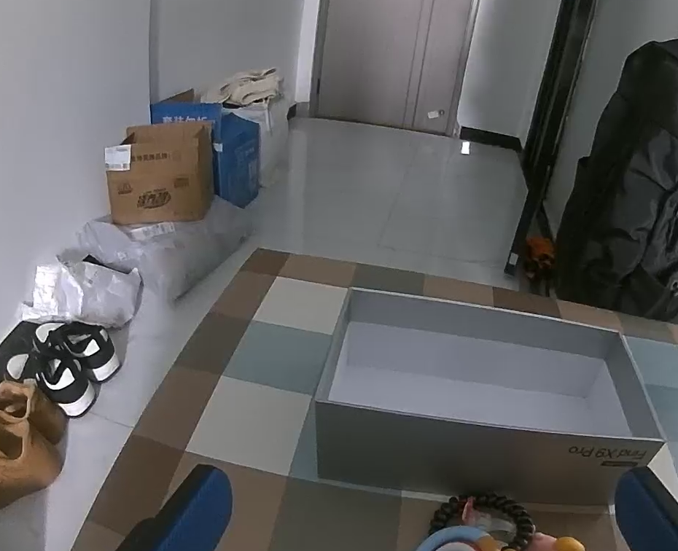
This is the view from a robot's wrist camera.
How far does point (474, 201) lie from the point of view of this shot? [feet] Digits only.
5.5
Of point (67, 345) and point (449, 100), which sits deeper in the scene?
point (449, 100)
How far does the camera sit from point (45, 215)? [feet] Digits only.
3.0
Determine whether point (473, 187) or point (434, 75) is closer to the camera.
point (473, 187)
Depth of point (473, 302) from the viewer? [feet] Digits only.
1.2
